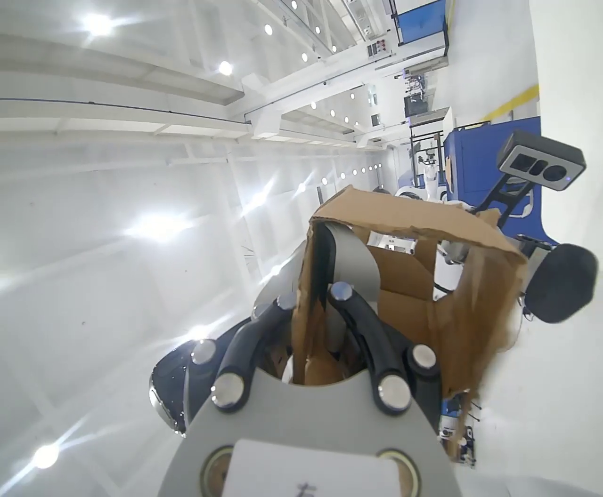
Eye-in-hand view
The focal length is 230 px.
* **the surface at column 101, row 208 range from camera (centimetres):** 280.0
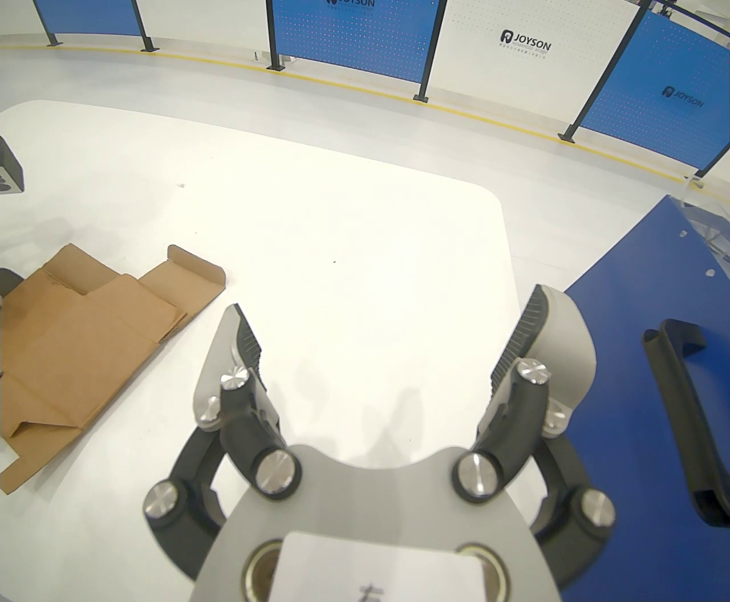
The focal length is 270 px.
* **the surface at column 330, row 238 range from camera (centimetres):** 35.9
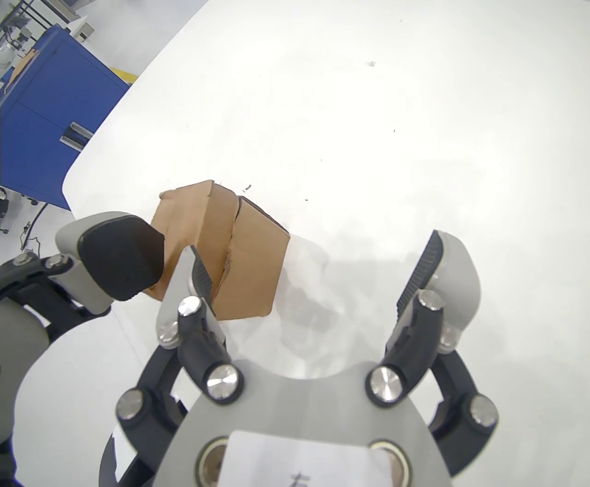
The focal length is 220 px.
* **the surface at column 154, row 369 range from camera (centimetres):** 7.0
